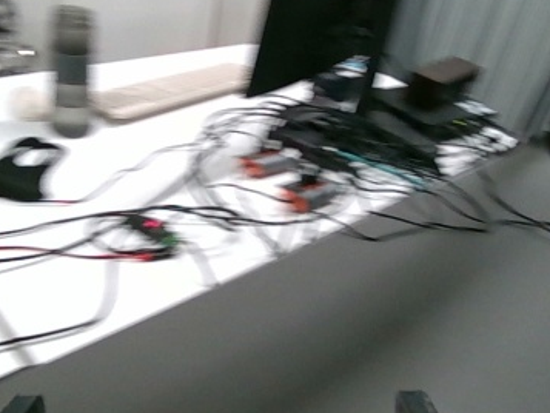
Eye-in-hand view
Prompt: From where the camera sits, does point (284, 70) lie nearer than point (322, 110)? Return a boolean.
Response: True

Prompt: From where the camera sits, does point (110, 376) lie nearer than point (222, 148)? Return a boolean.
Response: True

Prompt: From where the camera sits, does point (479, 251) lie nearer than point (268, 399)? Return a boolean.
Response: False

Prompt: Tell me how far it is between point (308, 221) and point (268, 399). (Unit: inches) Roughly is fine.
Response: 14 in

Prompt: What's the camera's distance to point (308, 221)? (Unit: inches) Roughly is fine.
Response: 38 in

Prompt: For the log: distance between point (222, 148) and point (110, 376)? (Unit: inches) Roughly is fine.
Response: 22 in

